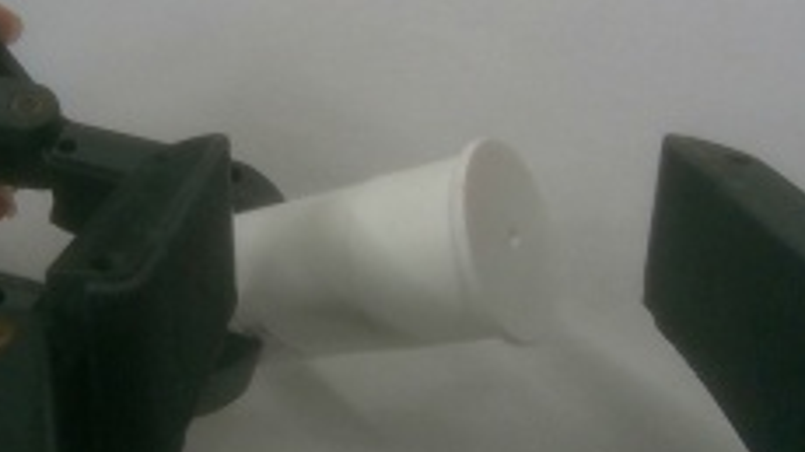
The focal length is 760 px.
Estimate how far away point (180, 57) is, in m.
0.254
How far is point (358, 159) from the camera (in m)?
0.192
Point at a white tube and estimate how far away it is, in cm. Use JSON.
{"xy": [390, 264], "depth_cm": 9.5}
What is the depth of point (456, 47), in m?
0.209
